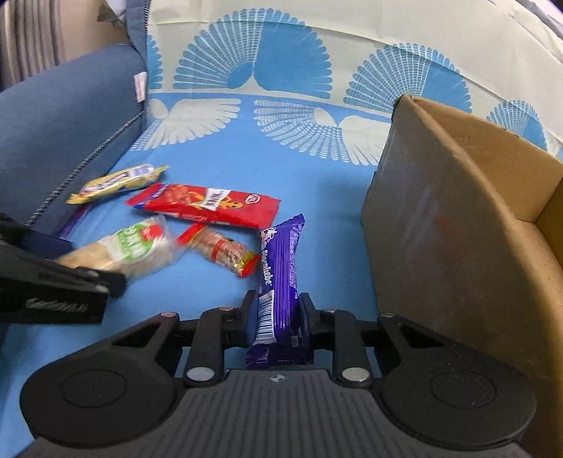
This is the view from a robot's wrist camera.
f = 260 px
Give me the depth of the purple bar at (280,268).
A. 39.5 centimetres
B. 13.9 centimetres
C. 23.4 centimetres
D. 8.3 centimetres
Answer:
B. 13.9 centimetres
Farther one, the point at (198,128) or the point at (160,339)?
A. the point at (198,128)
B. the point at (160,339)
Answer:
A. the point at (198,128)
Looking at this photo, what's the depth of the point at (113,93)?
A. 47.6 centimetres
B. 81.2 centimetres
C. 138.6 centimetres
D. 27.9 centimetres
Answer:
D. 27.9 centimetres
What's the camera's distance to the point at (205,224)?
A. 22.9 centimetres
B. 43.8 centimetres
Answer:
A. 22.9 centimetres
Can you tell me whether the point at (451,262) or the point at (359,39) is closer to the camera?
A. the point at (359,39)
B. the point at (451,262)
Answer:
B. the point at (451,262)
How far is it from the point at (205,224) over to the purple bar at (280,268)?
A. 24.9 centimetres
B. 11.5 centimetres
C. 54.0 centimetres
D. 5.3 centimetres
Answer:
B. 11.5 centimetres
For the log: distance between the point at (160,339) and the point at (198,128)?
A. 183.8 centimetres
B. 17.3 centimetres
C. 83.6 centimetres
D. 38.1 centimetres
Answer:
D. 38.1 centimetres
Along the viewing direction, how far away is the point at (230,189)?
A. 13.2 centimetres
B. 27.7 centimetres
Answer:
B. 27.7 centimetres
